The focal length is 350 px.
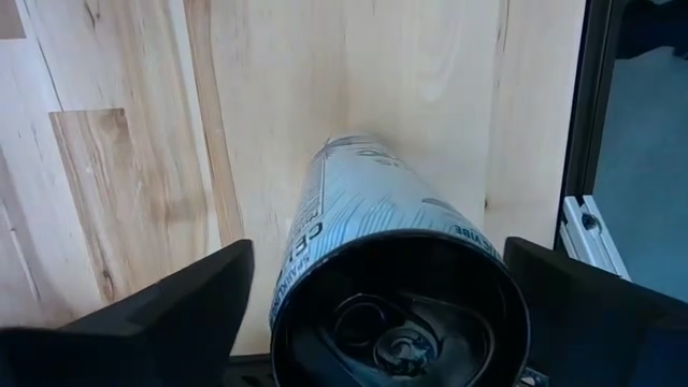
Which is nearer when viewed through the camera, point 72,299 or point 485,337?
point 485,337

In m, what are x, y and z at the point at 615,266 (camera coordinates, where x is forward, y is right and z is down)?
(0.211, 0.165, 0.043)

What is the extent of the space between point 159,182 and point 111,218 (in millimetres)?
41

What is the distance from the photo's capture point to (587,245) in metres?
0.22

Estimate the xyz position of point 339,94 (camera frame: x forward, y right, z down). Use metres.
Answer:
(0.205, -0.004, -0.060)

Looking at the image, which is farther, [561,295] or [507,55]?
[507,55]

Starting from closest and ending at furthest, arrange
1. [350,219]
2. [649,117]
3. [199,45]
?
[350,219] → [199,45] → [649,117]

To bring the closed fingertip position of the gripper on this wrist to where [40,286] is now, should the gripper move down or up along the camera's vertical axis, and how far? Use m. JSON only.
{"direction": "down", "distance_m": 0.040}

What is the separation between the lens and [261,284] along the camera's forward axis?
23.7 centimetres

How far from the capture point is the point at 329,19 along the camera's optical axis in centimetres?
19.3

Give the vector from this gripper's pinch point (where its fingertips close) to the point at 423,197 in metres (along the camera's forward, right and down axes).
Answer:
(-0.030, 0.007, -0.019)

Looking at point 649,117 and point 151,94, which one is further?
point 649,117

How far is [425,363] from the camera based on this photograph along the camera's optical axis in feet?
0.24

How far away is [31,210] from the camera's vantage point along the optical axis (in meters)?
0.21

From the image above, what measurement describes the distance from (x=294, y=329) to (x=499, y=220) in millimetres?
201

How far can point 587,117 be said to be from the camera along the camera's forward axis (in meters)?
0.22

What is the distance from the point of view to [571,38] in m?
0.20

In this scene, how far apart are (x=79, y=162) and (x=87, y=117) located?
0.03 meters

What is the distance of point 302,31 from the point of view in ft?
0.64

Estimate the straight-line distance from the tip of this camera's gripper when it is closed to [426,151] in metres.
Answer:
0.12

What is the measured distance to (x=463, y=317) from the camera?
7.4 centimetres

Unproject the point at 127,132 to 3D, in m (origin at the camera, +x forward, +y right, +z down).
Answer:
(0.204, -0.129, -0.038)

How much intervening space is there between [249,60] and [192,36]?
0.03m

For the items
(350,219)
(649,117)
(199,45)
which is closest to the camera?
(350,219)

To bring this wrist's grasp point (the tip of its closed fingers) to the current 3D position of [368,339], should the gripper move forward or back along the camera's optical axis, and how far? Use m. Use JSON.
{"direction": "back", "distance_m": 0.035}

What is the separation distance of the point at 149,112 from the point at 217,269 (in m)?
0.16
